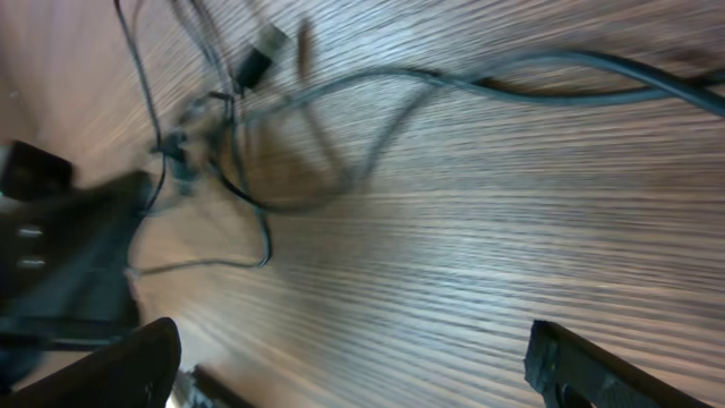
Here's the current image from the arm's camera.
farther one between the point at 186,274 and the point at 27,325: the point at 186,274
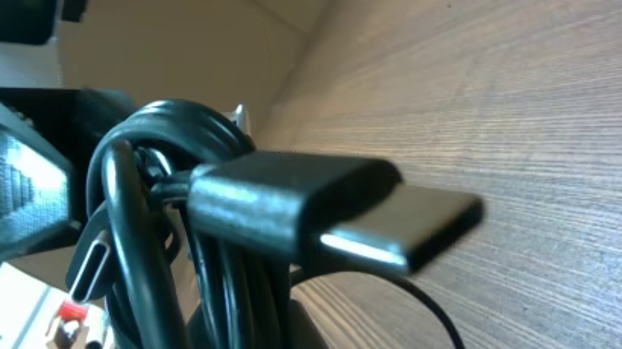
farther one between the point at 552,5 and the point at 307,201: the point at 552,5
